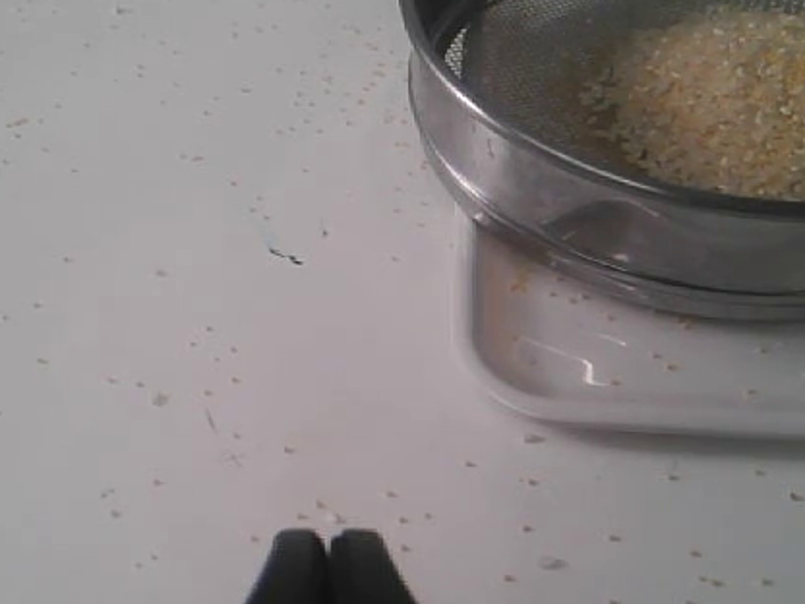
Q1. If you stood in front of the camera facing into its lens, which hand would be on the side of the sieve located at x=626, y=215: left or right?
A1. left

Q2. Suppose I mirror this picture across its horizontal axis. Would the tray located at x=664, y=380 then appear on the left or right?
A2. right

